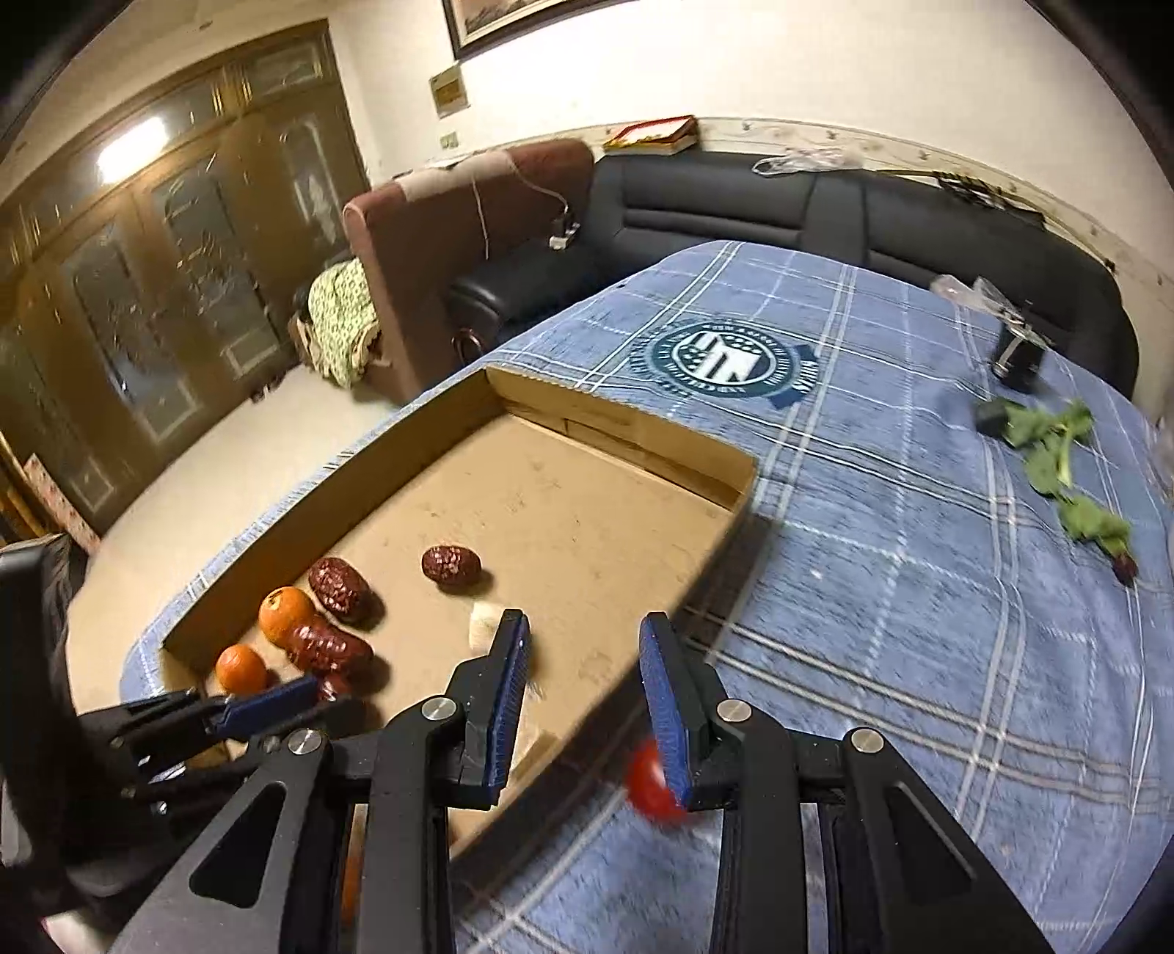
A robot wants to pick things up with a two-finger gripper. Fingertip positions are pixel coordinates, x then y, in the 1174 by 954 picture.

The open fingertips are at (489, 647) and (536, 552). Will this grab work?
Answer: No

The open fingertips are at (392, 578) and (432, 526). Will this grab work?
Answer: No

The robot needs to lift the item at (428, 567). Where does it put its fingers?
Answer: [[448, 625], [463, 534]]

